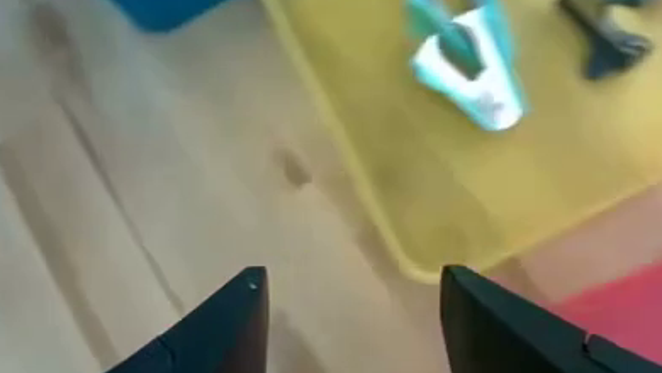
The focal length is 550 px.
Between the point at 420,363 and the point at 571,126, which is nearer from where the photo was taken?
the point at 420,363

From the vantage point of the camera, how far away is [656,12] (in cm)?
28.4

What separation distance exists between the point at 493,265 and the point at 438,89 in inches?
3.57

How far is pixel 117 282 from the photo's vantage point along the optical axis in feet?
0.858

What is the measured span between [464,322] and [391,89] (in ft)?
0.637

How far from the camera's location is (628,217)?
0.256 m

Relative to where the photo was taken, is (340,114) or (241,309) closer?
(241,309)

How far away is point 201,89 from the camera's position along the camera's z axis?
0.946 feet

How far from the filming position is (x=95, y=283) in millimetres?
262

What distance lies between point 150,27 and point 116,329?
0.153 metres

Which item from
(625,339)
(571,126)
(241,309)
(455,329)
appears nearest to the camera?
(241,309)

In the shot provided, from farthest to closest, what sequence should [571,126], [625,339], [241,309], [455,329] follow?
1. [571,126]
2. [625,339]
3. [455,329]
4. [241,309]

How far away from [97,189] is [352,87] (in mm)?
138

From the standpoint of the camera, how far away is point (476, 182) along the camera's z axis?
0.871 feet

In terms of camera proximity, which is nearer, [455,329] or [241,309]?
[241,309]

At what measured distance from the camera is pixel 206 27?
298 millimetres

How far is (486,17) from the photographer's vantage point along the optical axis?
0.875ft

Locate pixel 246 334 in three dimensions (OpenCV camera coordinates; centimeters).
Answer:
(-1.2, 2.2, 8.1)

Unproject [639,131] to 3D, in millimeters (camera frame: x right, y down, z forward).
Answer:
(146, -26, 267)

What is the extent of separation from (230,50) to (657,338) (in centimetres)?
24.4

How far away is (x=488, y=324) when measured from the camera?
92mm

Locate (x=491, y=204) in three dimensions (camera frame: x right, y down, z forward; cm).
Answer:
(7.5, 0.8, 26.2)
